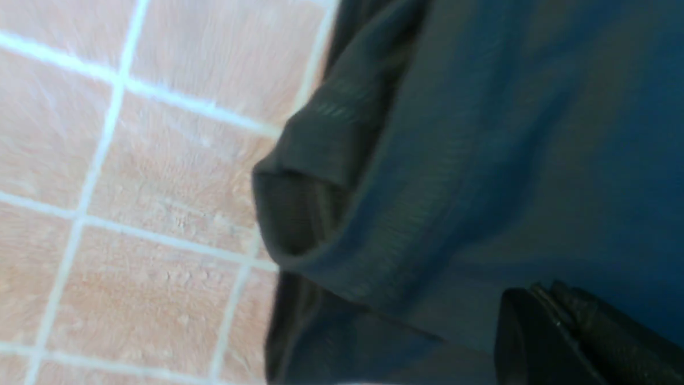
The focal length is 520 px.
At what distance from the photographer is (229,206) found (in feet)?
0.513

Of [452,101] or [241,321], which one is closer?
[452,101]

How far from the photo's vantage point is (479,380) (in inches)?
6.95

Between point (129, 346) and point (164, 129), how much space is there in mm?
66

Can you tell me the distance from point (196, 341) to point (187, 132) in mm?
64

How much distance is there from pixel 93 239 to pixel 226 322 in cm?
4.6

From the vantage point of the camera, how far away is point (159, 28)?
0.466ft

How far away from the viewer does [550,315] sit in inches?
3.96

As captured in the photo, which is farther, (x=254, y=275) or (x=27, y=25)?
(x=254, y=275)

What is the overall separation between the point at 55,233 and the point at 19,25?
0.181ft

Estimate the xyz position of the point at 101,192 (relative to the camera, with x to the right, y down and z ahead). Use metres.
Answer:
(-0.067, 0.000, 0.146)

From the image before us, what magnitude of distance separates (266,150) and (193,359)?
69 mm

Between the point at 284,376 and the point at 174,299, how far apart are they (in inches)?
1.61

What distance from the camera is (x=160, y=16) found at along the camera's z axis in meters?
0.141

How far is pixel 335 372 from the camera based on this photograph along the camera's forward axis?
163mm

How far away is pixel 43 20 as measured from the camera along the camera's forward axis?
0.135m

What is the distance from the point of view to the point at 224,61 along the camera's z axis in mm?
148

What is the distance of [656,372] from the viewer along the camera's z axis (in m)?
0.085

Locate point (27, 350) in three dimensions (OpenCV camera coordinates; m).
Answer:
(-0.090, 0.045, 0.149)

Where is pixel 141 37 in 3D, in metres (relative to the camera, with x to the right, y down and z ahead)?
(-0.054, -0.042, 0.141)
